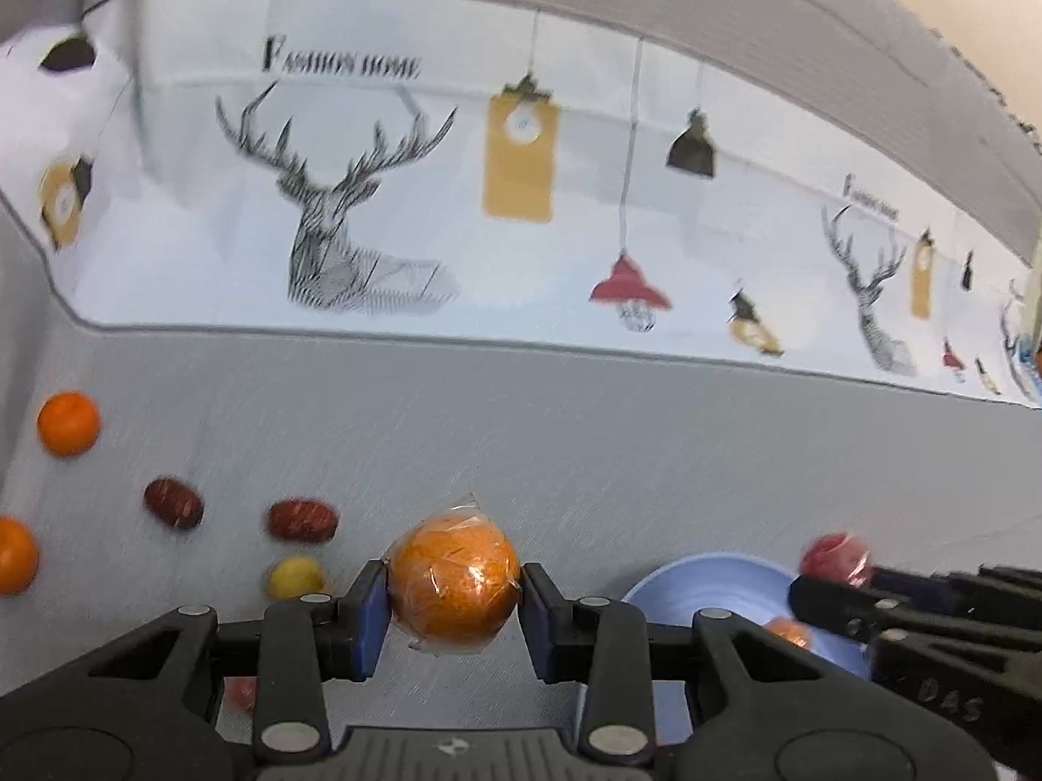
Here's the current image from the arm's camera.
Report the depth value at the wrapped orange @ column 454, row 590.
Its depth is about 13.3 centimetres.
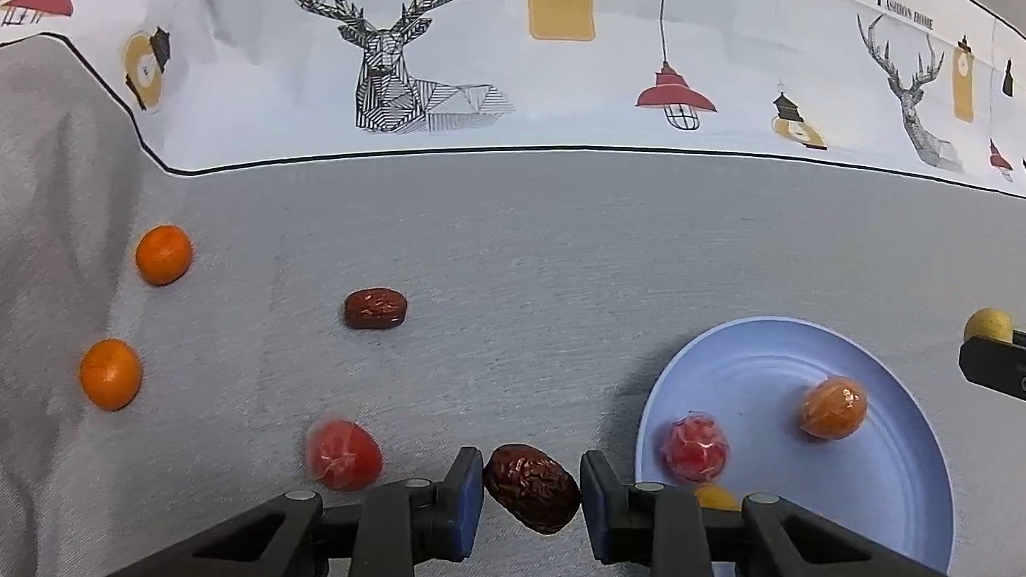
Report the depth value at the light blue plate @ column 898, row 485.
Its depth is about 25.4 centimetres.
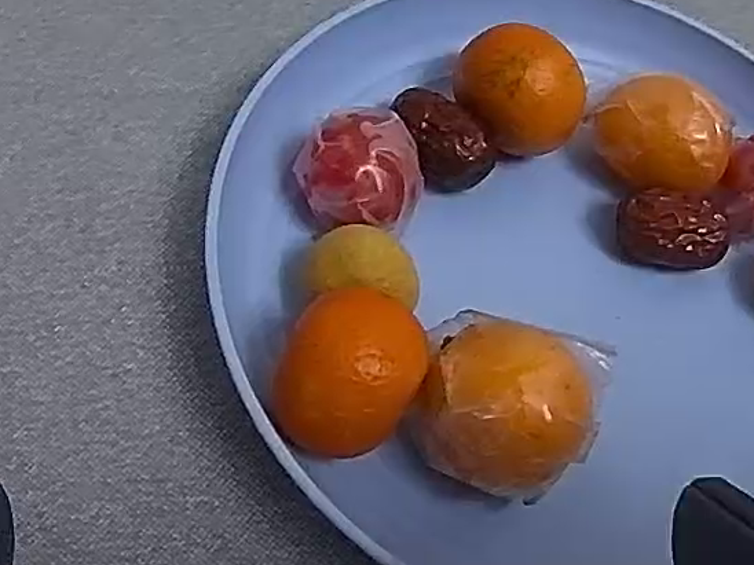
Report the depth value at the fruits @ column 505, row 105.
Its depth is about 27.8 centimetres.
